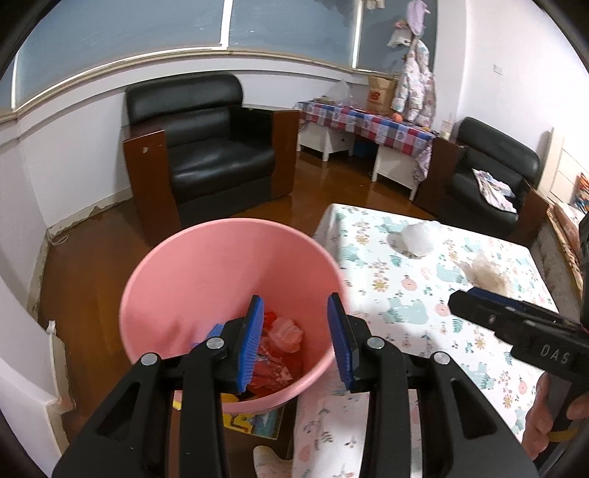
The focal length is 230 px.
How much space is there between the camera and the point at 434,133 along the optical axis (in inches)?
50.78

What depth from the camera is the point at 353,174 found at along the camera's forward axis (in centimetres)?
177.4

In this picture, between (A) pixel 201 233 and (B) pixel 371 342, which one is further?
(A) pixel 201 233

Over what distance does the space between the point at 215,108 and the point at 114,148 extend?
73.5 centimetres

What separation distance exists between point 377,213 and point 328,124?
1.654 metres

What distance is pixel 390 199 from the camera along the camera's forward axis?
1.504 meters

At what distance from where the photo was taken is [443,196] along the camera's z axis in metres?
1.245

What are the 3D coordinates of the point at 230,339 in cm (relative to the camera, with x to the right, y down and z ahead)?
(-2.6, 4.0, 8.3)

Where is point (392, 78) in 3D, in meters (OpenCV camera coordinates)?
(0.829, -1.406, 1.440)

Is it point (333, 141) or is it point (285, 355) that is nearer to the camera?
point (285, 355)

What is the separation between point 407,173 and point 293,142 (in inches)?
35.04

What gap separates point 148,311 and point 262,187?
3.493 ft

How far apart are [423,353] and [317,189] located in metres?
1.408

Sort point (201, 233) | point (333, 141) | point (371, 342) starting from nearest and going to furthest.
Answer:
point (371, 342), point (201, 233), point (333, 141)

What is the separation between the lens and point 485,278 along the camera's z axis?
10.31 inches

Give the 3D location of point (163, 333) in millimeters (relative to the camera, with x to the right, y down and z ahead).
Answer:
(-153, 105, 215)

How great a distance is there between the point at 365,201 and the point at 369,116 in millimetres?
666

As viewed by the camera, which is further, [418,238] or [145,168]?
[145,168]

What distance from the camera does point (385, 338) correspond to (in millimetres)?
206

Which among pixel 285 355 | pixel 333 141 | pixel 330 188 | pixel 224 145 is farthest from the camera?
pixel 333 141

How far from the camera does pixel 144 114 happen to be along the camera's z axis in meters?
0.913

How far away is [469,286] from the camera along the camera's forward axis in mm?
265

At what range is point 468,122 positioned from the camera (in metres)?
1.261
